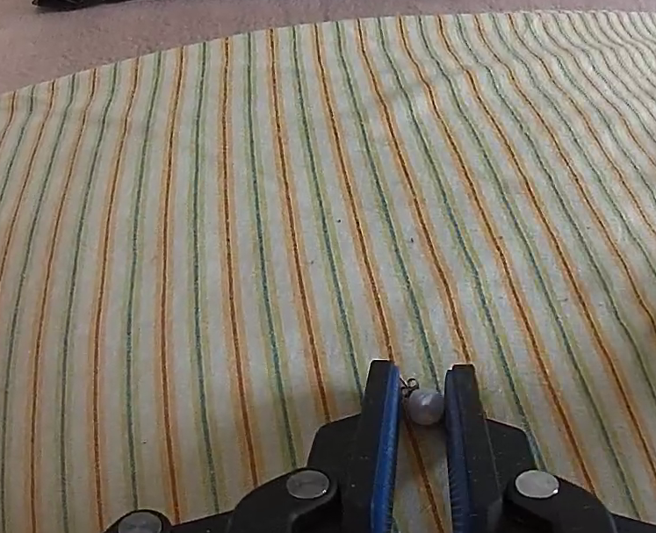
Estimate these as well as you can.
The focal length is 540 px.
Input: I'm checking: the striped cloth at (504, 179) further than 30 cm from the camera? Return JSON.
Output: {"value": false}
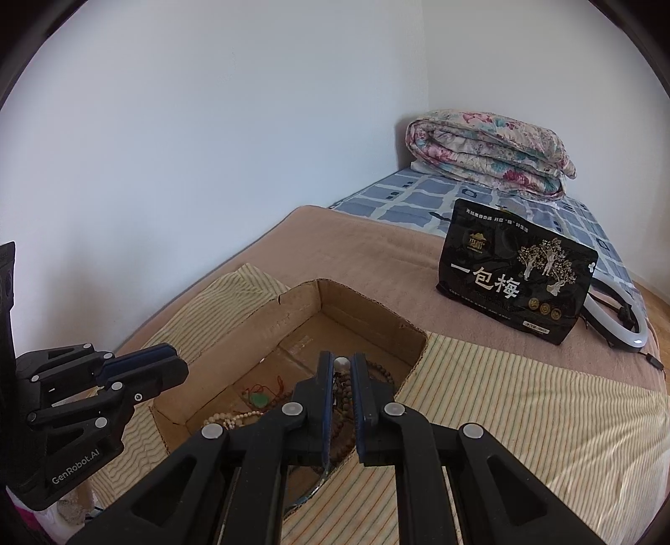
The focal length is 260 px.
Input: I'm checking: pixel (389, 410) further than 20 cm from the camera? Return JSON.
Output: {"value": false}
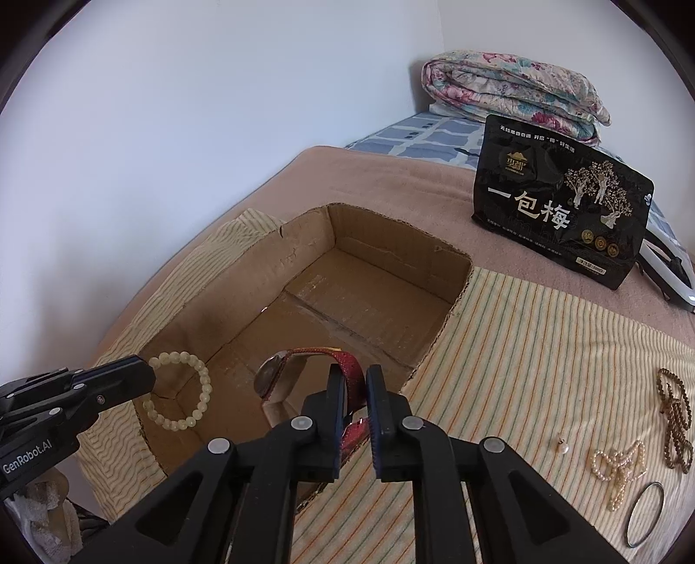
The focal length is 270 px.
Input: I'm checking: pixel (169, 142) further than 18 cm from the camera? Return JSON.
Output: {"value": true}
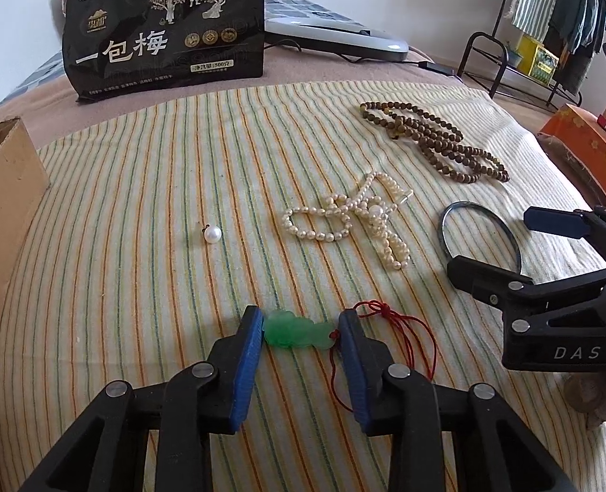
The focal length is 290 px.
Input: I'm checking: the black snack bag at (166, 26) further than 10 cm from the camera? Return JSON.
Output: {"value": true}
